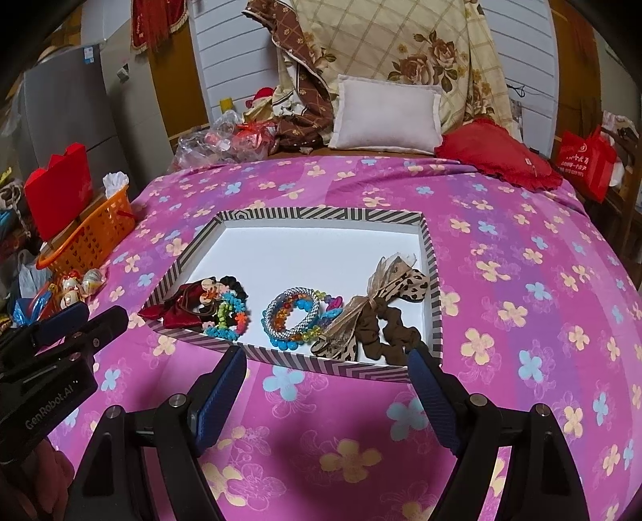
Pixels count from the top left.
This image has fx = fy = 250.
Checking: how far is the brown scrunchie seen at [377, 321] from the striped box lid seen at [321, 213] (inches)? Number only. 7.7
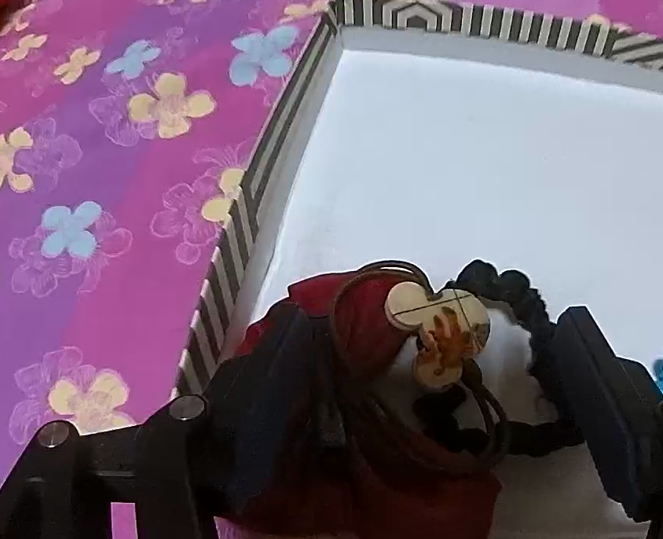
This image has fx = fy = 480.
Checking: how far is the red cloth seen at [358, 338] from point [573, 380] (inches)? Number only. 2.8
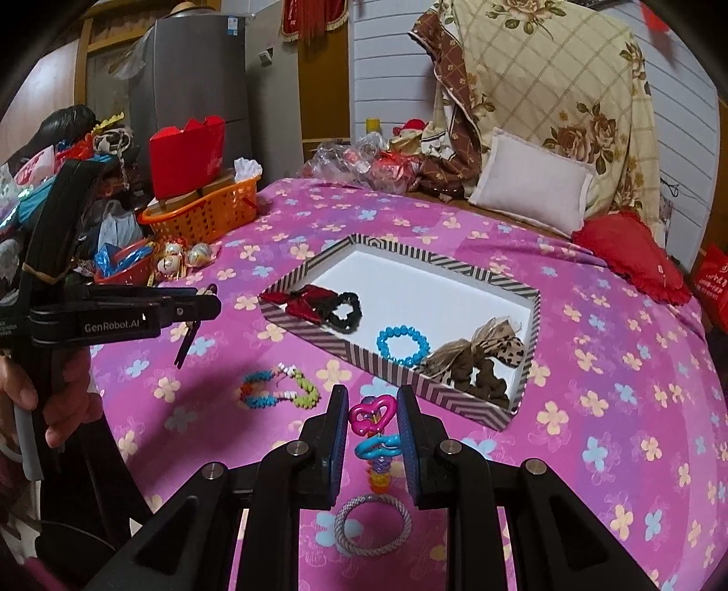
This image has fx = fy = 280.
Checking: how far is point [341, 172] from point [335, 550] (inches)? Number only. 40.9
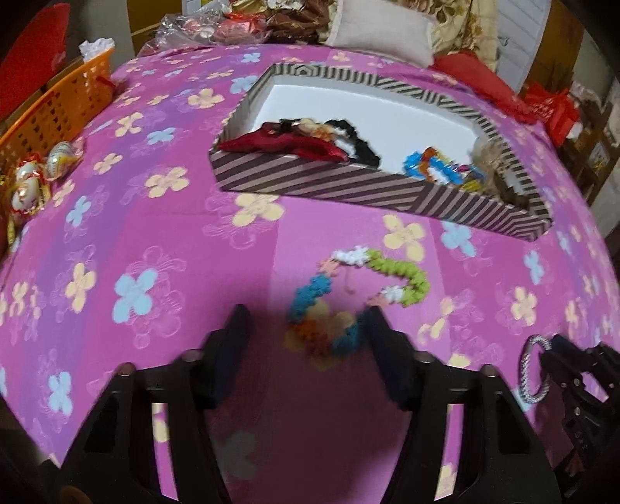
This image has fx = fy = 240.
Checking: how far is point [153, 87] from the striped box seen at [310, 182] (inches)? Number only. 16.5
